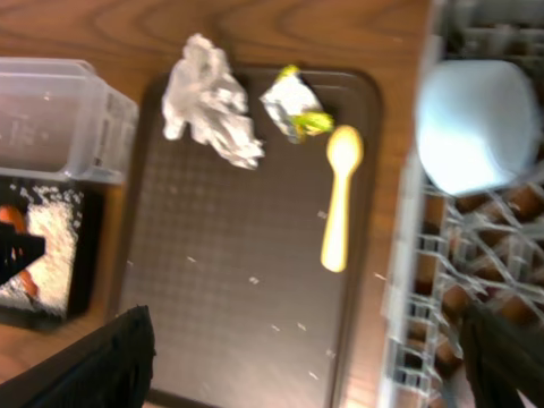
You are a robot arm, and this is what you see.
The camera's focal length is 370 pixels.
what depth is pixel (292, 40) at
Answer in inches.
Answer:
About 17.5 inches.
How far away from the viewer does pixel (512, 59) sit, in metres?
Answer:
About 0.352 metres.
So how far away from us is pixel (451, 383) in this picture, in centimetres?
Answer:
About 33.9 centimetres.
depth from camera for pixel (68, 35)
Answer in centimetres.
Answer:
About 55.2 centimetres.
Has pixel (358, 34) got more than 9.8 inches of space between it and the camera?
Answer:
Yes.
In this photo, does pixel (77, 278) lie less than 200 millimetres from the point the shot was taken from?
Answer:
No.
